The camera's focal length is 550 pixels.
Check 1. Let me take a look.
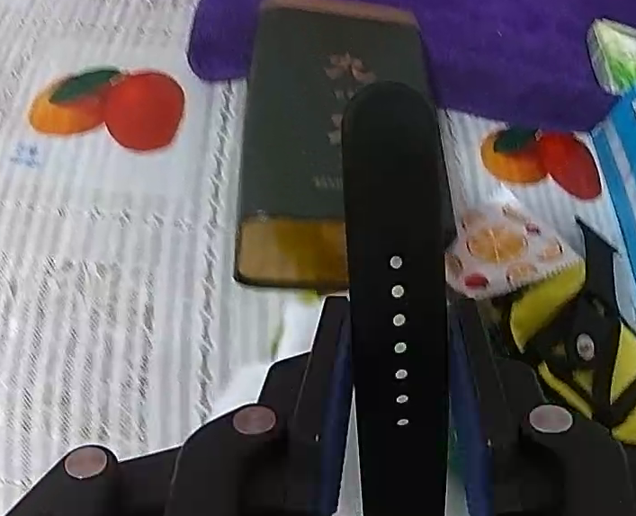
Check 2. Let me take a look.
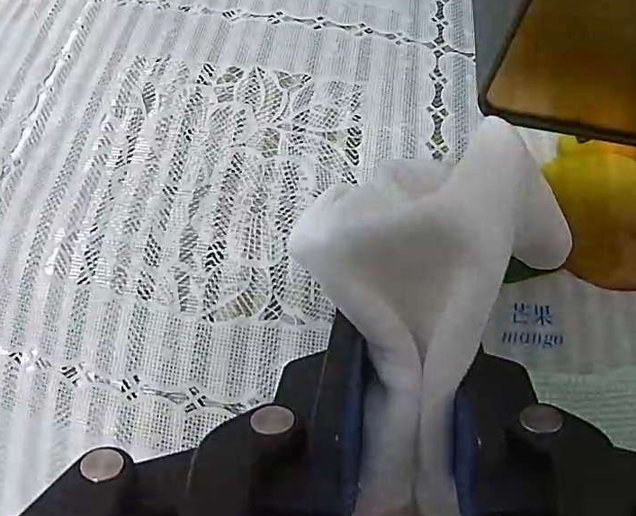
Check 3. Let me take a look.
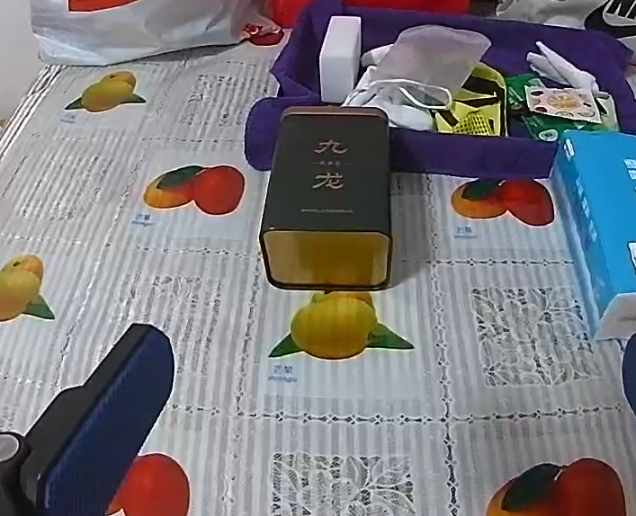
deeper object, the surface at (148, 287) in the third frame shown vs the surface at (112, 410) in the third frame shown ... The surface at (148, 287) in the third frame shown.
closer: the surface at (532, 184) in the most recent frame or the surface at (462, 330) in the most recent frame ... The surface at (462, 330) in the most recent frame.
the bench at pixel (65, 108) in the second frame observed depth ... 15 centimeters.
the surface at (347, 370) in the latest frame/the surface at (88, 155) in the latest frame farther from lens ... The surface at (88, 155) in the latest frame.
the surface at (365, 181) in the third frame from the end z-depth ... 10 centimeters.
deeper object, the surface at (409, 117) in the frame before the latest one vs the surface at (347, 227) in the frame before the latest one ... The surface at (409, 117) in the frame before the latest one.
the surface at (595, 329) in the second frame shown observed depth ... 13 centimeters.
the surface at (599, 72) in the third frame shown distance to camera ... 49 centimeters.
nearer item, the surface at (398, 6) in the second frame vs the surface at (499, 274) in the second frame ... The surface at (499, 274) in the second frame.
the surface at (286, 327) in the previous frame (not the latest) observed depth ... 13 centimeters.
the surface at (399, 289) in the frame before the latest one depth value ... 10 centimeters.
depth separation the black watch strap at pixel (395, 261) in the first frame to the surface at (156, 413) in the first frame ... 10 centimeters.
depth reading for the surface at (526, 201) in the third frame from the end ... 29 centimeters.
